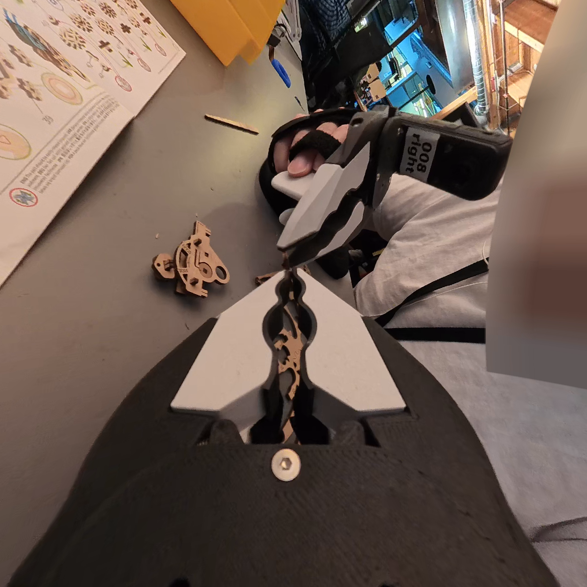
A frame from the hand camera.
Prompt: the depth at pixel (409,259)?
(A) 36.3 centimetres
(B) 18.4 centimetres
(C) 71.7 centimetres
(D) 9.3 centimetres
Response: A

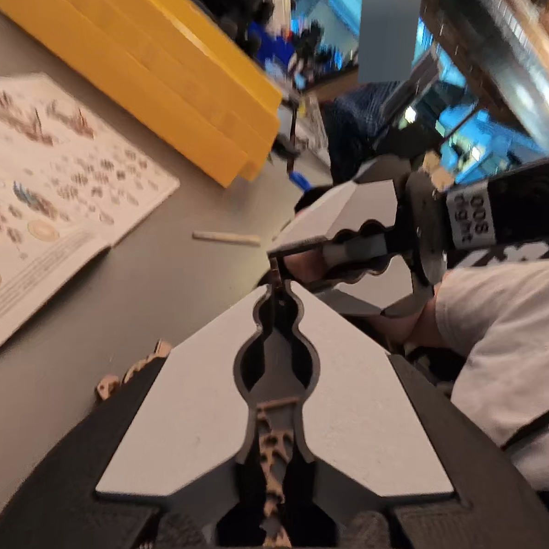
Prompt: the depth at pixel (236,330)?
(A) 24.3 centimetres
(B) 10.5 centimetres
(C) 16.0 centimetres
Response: B

